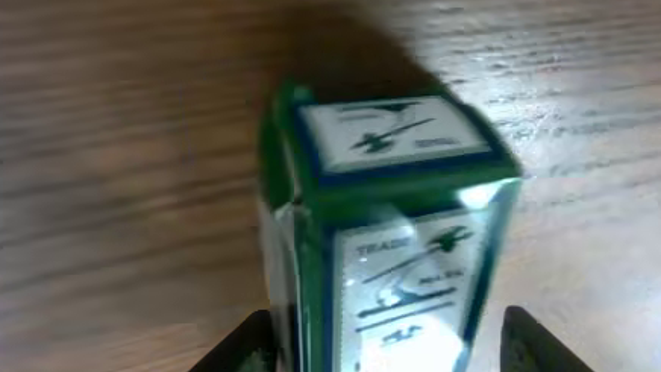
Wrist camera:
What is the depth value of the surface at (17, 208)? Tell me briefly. The surface at (17, 208) is at a depth of 0.076 m.
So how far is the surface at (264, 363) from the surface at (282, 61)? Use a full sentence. The straight-line distance between the surface at (264, 363) and the surface at (282, 61) is 0.052 m.
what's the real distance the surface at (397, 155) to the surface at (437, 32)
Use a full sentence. As the crow flies, the surface at (397, 155) to the surface at (437, 32) is 0.027 m.
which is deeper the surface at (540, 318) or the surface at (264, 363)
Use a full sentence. In terms of distance to the camera, between the surface at (540, 318) and the surface at (264, 363) the larger belongs to the surface at (540, 318).
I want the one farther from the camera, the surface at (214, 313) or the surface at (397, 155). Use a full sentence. Comparing the surface at (397, 155) and the surface at (214, 313), the more distant object is the surface at (214, 313).
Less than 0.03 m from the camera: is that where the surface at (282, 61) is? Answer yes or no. no
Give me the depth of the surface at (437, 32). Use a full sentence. The estimated depth of the surface at (437, 32) from the camera is 0.078 m.
